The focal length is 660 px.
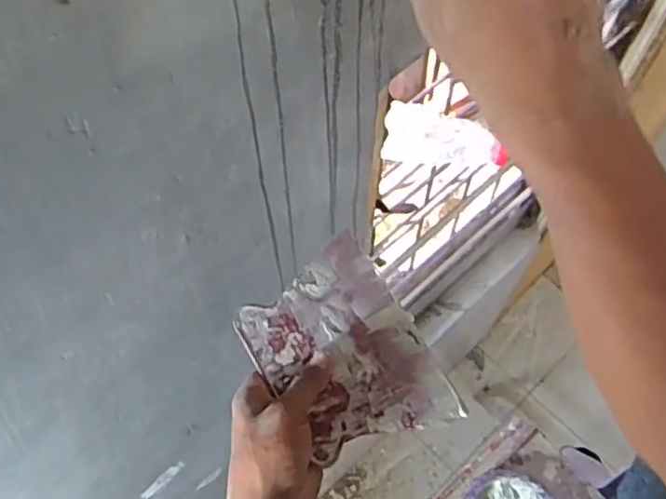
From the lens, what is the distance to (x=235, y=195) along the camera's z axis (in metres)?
0.458

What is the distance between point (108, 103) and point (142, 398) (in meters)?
0.347

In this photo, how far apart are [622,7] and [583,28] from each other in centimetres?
98.6

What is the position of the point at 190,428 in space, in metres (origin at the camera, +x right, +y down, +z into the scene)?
(-0.161, 0.202, 0.736)

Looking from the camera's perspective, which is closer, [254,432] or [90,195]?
[90,195]

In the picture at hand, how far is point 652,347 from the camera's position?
315mm

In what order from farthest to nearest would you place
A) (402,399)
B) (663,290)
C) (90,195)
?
(402,399) → (90,195) → (663,290)

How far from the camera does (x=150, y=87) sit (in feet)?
1.065

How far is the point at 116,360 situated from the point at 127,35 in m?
0.287

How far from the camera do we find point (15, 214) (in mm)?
315

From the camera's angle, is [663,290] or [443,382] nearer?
[663,290]

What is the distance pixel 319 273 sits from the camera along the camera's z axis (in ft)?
1.767

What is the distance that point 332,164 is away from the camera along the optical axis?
53.0cm

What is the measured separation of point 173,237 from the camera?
1.434 feet

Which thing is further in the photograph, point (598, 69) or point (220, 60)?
point (220, 60)

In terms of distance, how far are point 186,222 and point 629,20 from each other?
97.9cm

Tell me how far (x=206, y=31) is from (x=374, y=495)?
2097mm

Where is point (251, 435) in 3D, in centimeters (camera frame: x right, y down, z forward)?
(-5.6, 12.8, 45.3)

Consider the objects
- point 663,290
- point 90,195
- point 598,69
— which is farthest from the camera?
point 90,195

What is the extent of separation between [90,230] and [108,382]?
18.8 centimetres

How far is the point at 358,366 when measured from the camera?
50.8 centimetres

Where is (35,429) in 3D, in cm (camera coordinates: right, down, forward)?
(-21.9, 13.3, 47.7)

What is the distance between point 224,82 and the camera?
1.197ft
